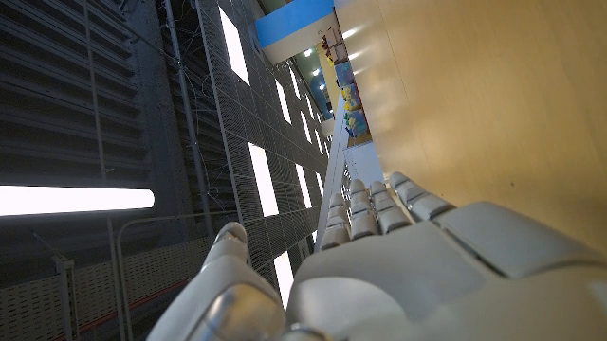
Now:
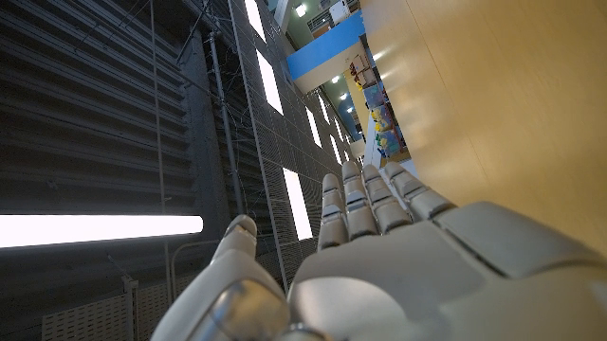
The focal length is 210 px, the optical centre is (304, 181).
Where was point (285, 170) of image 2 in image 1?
[250, 145]
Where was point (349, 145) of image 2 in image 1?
[320, 124]
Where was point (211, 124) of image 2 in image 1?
[166, 89]
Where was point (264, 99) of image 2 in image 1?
[228, 66]
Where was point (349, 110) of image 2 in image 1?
[321, 87]
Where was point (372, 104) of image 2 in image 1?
[342, 82]
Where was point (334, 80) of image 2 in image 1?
[306, 54]
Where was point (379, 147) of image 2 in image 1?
[347, 126]
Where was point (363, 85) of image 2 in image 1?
[335, 61]
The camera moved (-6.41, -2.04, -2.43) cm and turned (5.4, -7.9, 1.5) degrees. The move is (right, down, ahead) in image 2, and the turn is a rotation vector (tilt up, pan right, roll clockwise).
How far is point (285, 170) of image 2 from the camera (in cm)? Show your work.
Same point in image 1: (250, 145)
Lens distortion: small
Without the rotation = (250, 145) rotated by (-5.4, 7.9, -1.5) degrees = (280, 167)
Disparity in x = 280 − 285 = -5 px, too small to triangulate
Depth ≈ 336.7 cm
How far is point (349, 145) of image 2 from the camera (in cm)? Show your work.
Same point in image 1: (320, 124)
Lens distortion: small
Without the rotation = (320, 124) rotated by (-5.4, 7.9, -1.5) degrees = (348, 143)
Disparity in y = 143 − 145 = -2 px, too small to triangulate
Depth ≈ 583.6 cm
